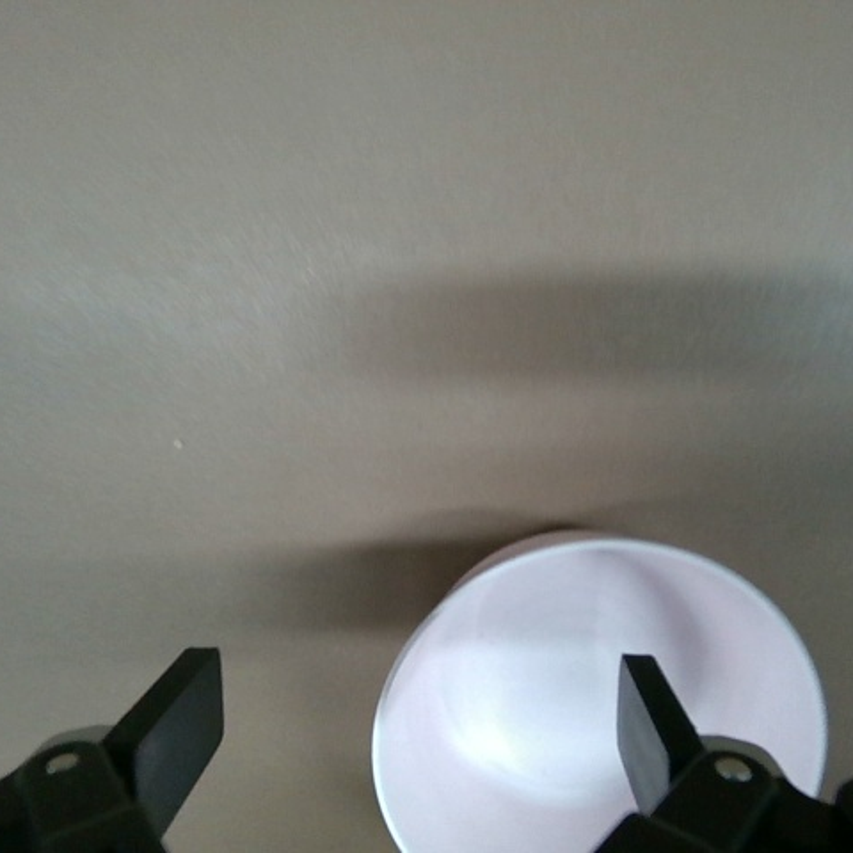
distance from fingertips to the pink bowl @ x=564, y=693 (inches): 2.8
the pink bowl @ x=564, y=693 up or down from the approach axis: down
